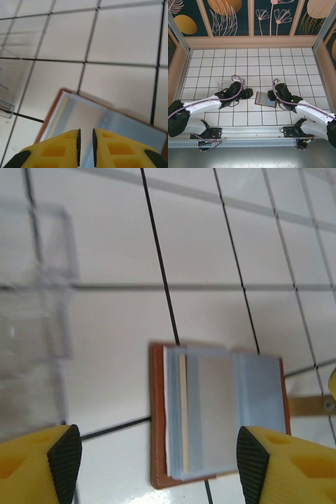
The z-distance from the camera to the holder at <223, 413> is 22.7 centimetres.
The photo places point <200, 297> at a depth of 25.6 centimetres.
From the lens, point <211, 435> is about 21.6 centimetres away.
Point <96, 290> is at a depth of 19.8 centimetres.
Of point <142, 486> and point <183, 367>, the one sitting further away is point <183, 367>.
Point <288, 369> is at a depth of 30.8 centimetres.
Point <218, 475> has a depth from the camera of 21.6 centimetres.
